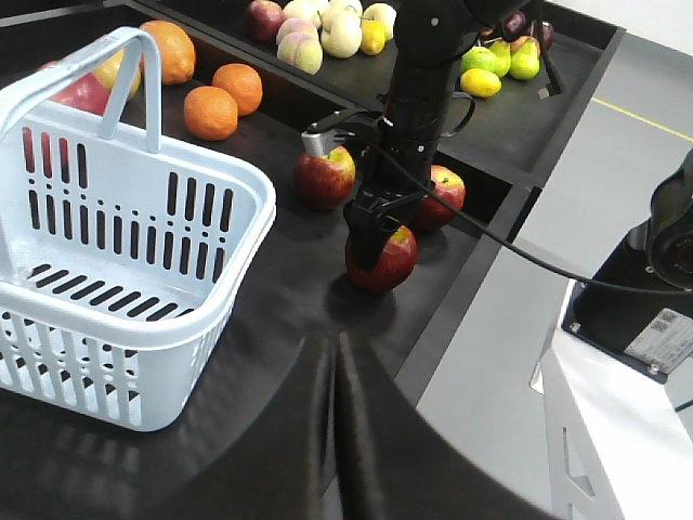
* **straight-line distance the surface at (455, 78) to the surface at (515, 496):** 425 mm
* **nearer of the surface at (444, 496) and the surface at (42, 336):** The surface at (444, 496)
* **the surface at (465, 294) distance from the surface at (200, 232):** 253 mm
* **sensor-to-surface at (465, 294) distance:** 512 mm
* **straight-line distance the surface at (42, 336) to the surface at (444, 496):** 338 mm
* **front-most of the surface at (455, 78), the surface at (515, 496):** The surface at (515, 496)
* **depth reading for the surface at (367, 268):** 545 mm
